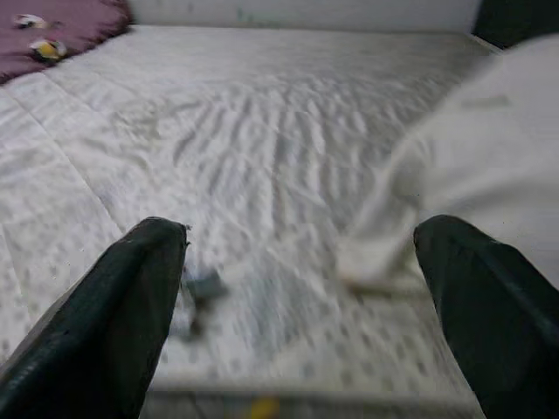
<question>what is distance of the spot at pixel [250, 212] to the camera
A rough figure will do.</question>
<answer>399mm.</answer>
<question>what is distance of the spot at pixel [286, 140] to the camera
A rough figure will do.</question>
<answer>551mm.</answer>
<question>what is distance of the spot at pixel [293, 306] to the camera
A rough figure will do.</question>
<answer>294mm.</answer>
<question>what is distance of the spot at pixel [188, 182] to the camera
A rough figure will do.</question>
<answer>448mm.</answer>
